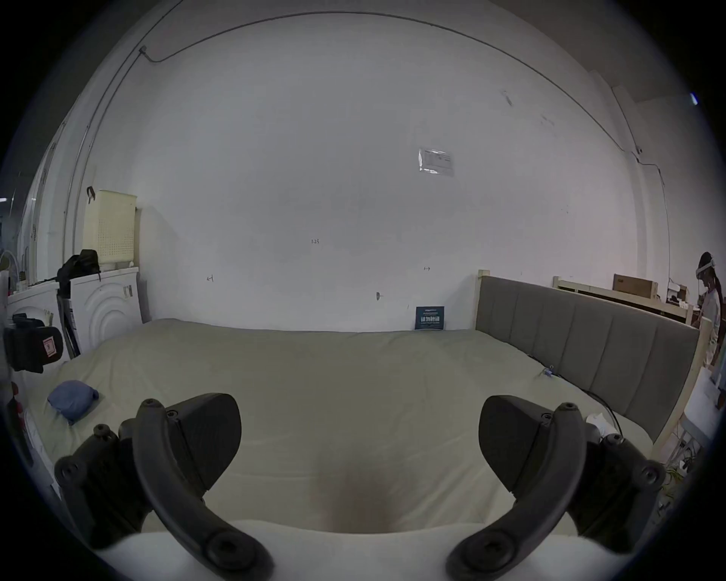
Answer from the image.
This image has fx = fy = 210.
(1) Can you tell me which is farther away, the point at (438, 181) or the point at (387, 395)?
Solution: the point at (438, 181)
(2) closer one? the point at (209, 282) / the point at (427, 394)
Solution: the point at (427, 394)
(3) Tell me the distance from the viewpoint to the point at (284, 297).
Solution: approximately 110.5 cm
(4) Depth estimate for the point at (354, 417), please.
Solution: approximately 46.7 cm
(5) How far into the scene is the point at (326, 358), counting from the camera?
Solution: approximately 78.2 cm
(6) If I drew a straight line from the point at (427, 394) to the point at (326, 358), how long would it be?
Solution: approximately 39.8 cm
